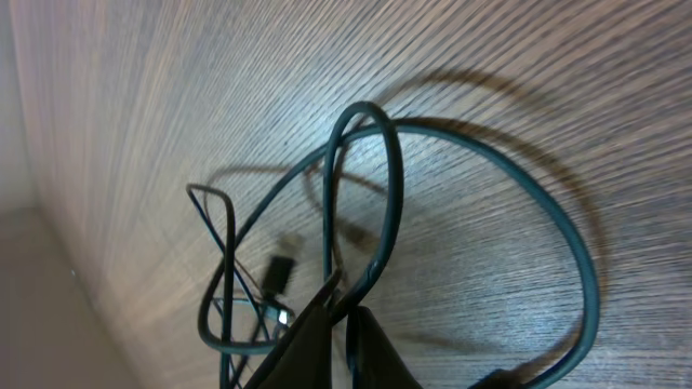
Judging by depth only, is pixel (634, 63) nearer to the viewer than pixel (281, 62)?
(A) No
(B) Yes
B
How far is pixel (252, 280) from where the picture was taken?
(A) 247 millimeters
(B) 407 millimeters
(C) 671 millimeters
A
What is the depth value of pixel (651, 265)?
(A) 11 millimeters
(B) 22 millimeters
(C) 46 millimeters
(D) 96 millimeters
D
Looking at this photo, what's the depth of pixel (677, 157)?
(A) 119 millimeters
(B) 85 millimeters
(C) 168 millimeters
B
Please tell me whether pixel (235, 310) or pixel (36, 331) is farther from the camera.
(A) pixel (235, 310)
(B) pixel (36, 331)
B
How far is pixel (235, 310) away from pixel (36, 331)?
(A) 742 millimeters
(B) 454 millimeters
A
